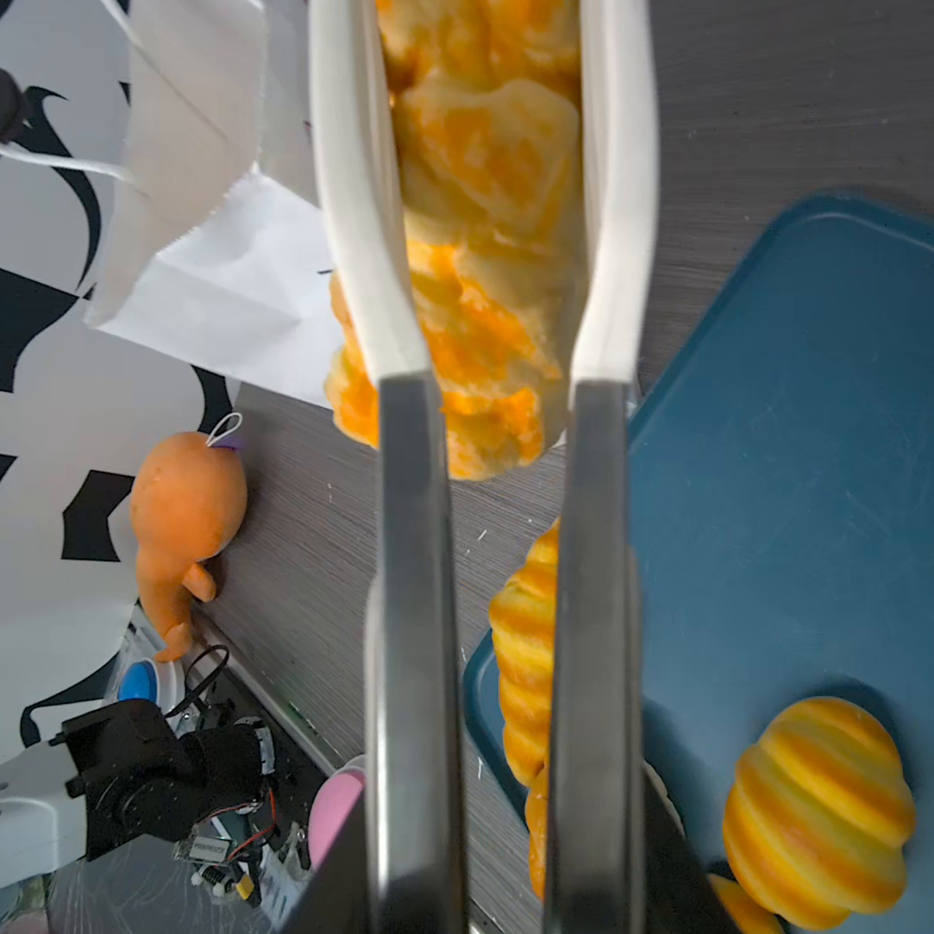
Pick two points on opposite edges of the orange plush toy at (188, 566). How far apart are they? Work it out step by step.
True span ~ 21.6 cm
Edge pixels: (188, 432), (188, 649)
Span in the image = 649 - 432 = 217 px
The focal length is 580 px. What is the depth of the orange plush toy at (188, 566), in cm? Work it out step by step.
Depth = focal length * true span / span in the image = 580 * 21.6 / 217 = 57.7 cm
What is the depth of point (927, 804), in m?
0.249
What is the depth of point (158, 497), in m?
0.537
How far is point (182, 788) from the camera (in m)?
0.418
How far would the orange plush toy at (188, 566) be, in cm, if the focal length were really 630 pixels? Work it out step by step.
Depth = focal length * true span / span in the image = 630 * 21.6 / 217 = 62.7 cm
